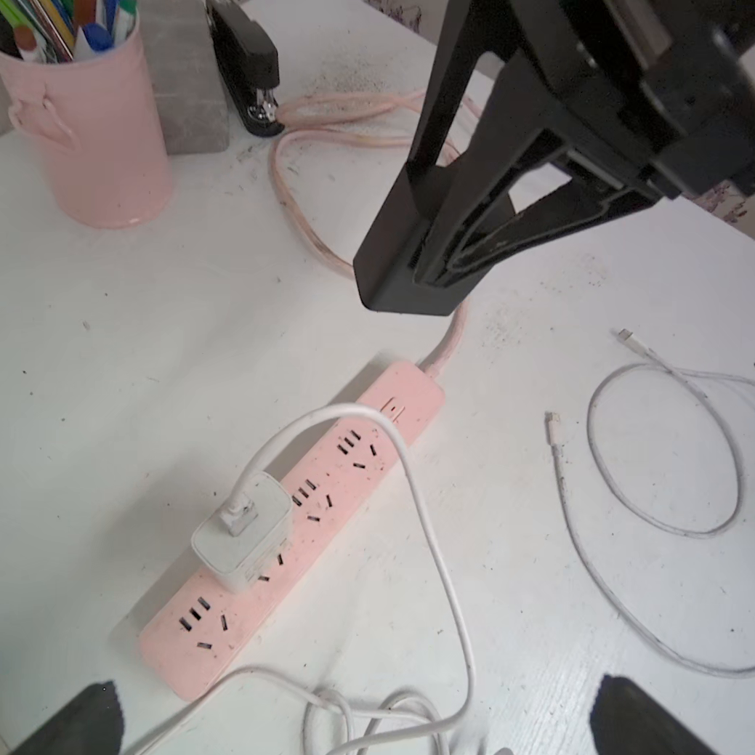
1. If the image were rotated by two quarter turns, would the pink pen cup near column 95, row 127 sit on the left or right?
Right.
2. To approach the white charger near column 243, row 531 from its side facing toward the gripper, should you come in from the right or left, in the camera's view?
Right.
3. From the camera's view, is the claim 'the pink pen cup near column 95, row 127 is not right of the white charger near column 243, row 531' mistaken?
No.
